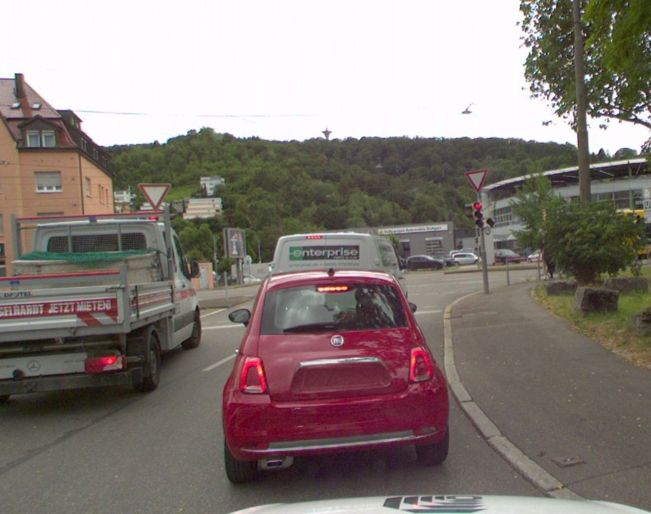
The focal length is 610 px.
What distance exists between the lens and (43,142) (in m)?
51.4

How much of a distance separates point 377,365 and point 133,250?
5.89 meters

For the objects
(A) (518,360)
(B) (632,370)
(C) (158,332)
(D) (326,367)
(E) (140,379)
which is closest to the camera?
(D) (326,367)

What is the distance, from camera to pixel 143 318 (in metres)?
7.26

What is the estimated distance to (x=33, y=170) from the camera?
167 ft

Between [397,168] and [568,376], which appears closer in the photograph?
[568,376]

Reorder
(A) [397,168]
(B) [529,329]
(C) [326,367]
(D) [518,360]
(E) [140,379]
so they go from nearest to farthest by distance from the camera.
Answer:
(C) [326,367] < (E) [140,379] < (D) [518,360] < (B) [529,329] < (A) [397,168]

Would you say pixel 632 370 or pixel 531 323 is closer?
pixel 632 370

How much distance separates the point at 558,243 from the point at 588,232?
114cm

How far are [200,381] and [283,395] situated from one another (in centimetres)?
463

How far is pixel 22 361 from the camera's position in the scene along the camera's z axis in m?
7.10

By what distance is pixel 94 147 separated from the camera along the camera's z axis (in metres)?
58.2

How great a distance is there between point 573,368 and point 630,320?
2.68m

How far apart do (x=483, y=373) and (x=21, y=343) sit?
561cm

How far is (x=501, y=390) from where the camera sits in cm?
626

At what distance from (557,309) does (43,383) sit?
921 centimetres

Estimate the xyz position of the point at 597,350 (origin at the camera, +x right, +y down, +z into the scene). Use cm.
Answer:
(382, 130, 793)

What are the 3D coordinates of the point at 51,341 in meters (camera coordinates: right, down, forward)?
(-3.34, 1.07, 8.31)

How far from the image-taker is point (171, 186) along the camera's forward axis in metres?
18.2

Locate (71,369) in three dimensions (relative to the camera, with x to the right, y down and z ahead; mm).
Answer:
(-2641, 1205, 7057)

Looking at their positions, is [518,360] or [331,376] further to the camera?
[518,360]

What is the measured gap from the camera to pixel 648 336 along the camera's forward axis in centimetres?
797

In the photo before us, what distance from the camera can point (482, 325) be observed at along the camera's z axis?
37.0ft
